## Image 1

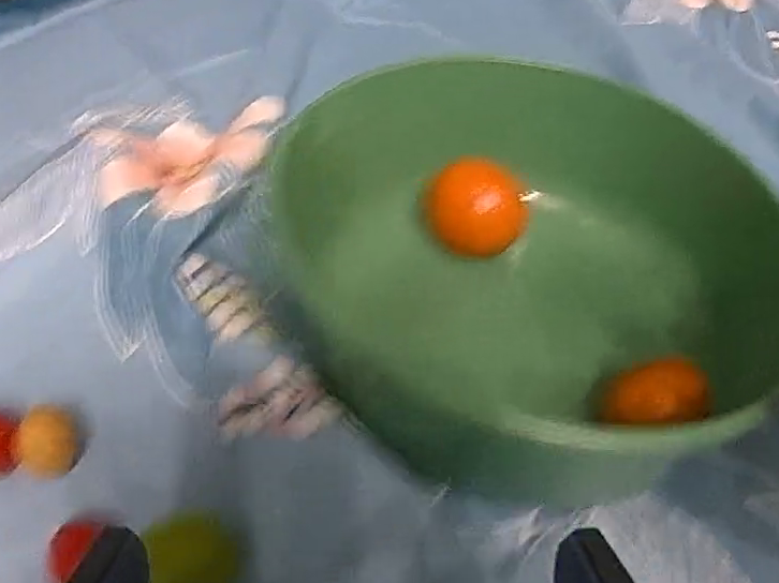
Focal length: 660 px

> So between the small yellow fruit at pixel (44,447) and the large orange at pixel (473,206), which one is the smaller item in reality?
the small yellow fruit
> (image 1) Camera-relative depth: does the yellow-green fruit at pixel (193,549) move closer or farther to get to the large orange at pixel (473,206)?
farther
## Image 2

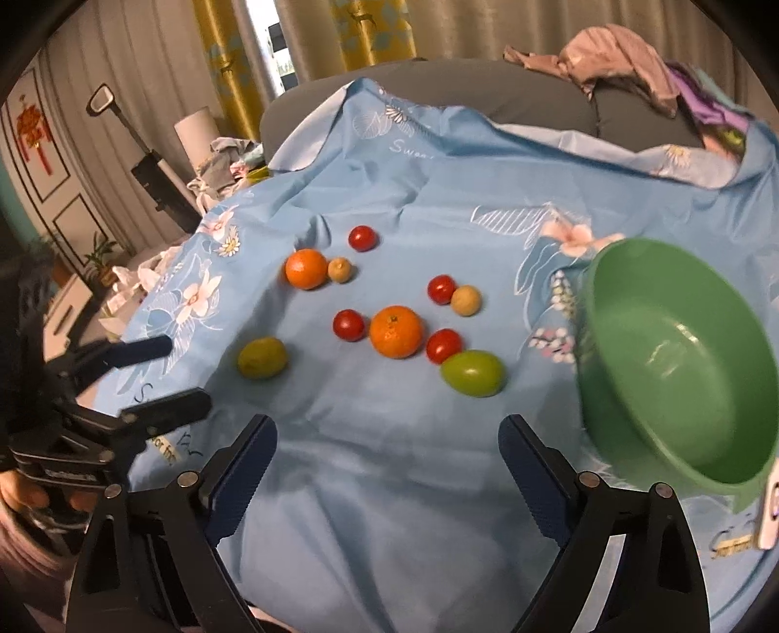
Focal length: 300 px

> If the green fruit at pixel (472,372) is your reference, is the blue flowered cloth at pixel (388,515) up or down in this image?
down
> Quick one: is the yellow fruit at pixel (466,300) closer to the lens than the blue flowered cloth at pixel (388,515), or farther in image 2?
farther
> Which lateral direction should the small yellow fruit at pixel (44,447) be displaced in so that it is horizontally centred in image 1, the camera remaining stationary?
right
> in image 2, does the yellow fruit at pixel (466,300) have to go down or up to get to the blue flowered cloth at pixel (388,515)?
down
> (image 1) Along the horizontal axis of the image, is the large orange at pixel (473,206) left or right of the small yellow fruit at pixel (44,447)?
right
